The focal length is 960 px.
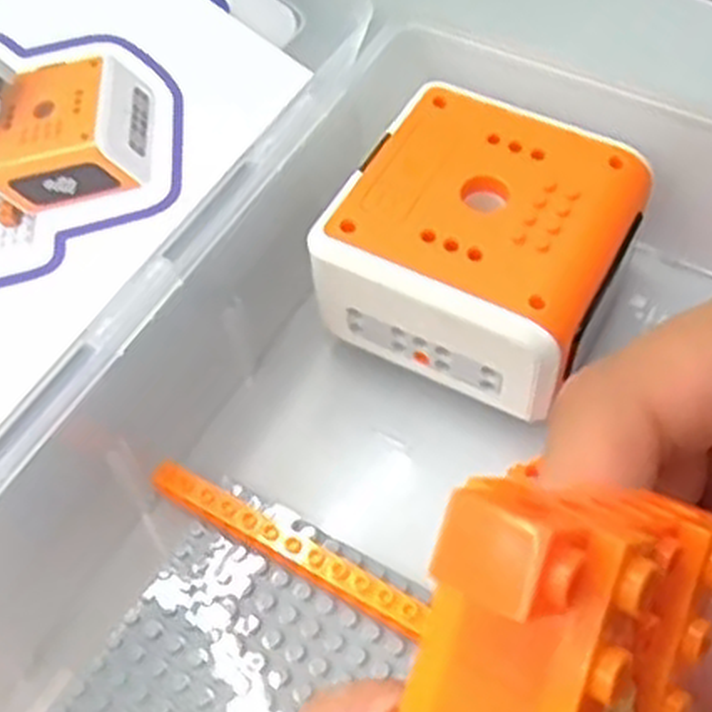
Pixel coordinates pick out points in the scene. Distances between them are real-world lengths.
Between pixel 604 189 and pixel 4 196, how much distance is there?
0.614 feet

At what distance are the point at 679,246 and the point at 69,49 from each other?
0.228 m

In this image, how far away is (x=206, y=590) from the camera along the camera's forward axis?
0.973 ft

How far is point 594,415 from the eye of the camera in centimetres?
13.6

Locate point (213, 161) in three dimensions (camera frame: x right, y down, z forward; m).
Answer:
(-0.046, -0.063, 0.312)

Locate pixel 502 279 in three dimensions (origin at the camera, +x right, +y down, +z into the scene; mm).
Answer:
(44, -23, 289)

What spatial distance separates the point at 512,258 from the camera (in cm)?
29.5

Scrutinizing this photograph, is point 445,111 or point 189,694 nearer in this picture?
point 189,694

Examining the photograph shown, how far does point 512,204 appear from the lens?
1.011 ft

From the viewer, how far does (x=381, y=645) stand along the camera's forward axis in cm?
28.7

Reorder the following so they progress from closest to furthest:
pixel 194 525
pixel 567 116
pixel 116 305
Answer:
pixel 116 305 < pixel 194 525 < pixel 567 116

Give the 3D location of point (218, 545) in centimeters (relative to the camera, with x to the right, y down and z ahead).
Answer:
(-4.3, 5.9, 30.4)

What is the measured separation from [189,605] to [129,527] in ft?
0.118

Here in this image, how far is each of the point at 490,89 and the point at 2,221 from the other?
178mm

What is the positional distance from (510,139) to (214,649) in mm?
189

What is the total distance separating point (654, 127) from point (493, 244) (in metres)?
0.080

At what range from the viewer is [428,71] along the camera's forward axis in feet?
1.183

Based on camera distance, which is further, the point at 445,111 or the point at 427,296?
the point at 445,111

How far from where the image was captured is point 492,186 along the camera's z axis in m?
0.315

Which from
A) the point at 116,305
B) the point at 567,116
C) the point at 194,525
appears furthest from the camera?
the point at 567,116

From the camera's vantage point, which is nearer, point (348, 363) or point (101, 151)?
point (101, 151)

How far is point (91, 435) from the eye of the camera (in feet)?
1.040

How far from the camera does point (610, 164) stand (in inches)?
12.38
